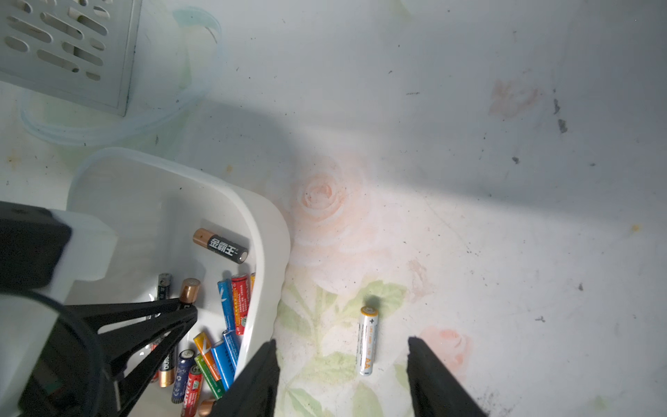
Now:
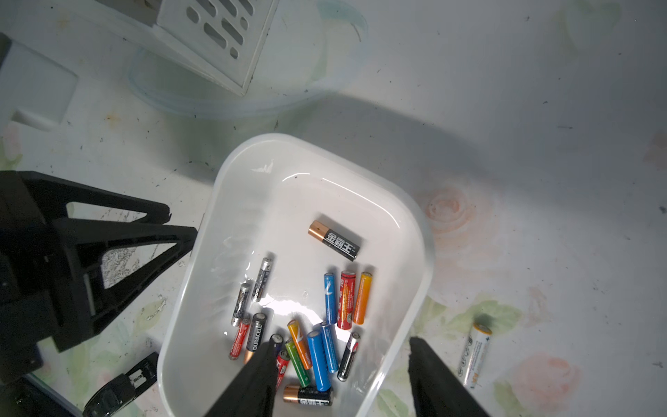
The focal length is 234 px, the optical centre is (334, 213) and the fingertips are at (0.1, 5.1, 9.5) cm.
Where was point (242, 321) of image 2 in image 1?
[153, 342]
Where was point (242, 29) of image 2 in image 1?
[97, 50]
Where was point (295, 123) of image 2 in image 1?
[173, 135]
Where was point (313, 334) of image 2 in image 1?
[217, 344]
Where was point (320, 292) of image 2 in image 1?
[217, 301]
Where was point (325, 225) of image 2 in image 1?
[210, 231]
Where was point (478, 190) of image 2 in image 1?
[345, 171]
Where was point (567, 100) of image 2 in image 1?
[408, 67]
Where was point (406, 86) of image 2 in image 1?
[264, 79]
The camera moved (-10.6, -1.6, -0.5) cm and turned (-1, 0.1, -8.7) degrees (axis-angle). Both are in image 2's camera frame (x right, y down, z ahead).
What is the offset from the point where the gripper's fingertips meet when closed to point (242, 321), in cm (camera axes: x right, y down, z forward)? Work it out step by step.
Match in image 1: (153, 342)
Lens distortion: small
With the camera's turn undone = (153, 342) rotated by (1, -0.1, 8.7) degrees = (137, 308)
Shift in x = 137 - 242 = -105 px
Pixels from centre = 137 - 334 = -197 px
Depth = (focal length * move right - pixels from centre * move ahead) / shift = (234 * (-10.6) - (-197) * (-0.5)) / (-105) = (-2480.4 - 98.5) / (-105) = -2578.9 / (-105) = 24.6 cm
Right of the camera ~ -9.8 cm
Down from the camera ~ 10.6 cm
Offset = (right, down, depth) - fingertips = (-9.8, 10.6, 24.6) - (0.1, 5.1, 9.5) = (-9.9, 5.5, 15.1) cm
Would the fingertips close on that exact spot? no
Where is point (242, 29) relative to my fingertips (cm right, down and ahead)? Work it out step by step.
Match in image 1: (97, 50)
Lens distortion: small
With the camera's turn undone = (97, 50) rotated by (1, -0.1, 8.7) degrees = (121, 9)
Shift in x = 121 - 242 = -121 px
Pixels from centre = 121 - 334 = -213 px
Depth = (focal length * move right - pixels from centre * move ahead) / shift = (234 * (-10.6) - (-213) * (-0.5)) / (-121) = (-2480.4 - 106.5) / (-121) = -2586.9 / (-121) = 21.4 cm
Right of the camera ~ -8.5 cm
Down from the camera ~ -15.8 cm
Offset = (right, down, depth) - fingertips = (-8.5, -15.8, 21.4) - (0.1, 5.1, 9.5) = (-8.6, -20.9, 11.9) cm
Would the fingertips close on that exact spot? no
